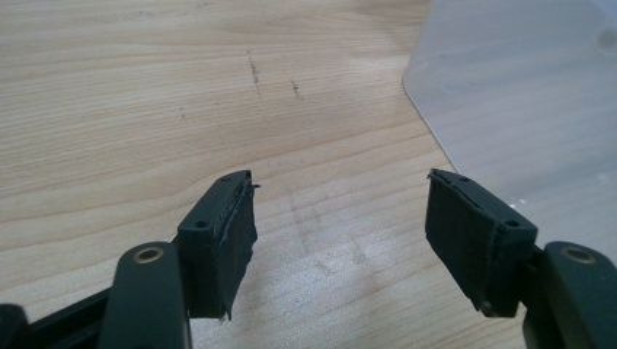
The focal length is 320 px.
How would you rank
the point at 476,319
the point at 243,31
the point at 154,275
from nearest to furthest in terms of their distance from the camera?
the point at 154,275, the point at 476,319, the point at 243,31

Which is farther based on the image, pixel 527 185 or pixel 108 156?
pixel 108 156

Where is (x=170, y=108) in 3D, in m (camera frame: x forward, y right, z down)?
(0.213, -0.093, -0.045)

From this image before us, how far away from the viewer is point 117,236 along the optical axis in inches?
6.73

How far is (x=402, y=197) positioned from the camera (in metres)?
0.151

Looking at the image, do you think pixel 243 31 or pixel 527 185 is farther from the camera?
pixel 243 31

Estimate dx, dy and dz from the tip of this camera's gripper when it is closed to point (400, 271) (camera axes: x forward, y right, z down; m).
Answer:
(0.022, 0.030, 0.034)

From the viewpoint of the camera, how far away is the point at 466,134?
6.34 inches

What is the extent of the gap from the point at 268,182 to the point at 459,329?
10.9 centimetres

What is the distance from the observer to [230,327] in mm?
137

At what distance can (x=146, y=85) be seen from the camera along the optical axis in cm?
23.0

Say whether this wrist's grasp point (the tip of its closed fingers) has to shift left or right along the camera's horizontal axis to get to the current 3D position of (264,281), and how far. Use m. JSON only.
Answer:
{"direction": "left", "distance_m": 0.030}

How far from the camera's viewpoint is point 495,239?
7.0 cm

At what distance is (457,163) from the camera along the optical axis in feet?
0.506

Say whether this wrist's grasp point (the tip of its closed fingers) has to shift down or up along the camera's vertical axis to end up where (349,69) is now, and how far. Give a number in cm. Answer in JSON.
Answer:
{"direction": "up", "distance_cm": 7.4}

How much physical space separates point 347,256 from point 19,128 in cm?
25.0

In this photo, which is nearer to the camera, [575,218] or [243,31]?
[575,218]

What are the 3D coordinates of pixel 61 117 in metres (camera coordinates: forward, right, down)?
(0.229, -0.180, -0.042)

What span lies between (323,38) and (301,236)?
0.462 ft

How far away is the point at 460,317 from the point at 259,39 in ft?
0.692

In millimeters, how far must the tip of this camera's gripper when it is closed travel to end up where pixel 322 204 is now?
45

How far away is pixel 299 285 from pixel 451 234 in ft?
0.251

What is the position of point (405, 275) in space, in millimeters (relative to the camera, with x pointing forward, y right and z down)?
(134, 41, 43)

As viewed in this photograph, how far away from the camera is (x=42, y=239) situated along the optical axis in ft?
0.581

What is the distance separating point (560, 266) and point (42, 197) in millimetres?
249

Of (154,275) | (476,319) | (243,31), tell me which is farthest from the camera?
(243,31)

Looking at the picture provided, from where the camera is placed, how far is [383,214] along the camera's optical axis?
14.9 cm
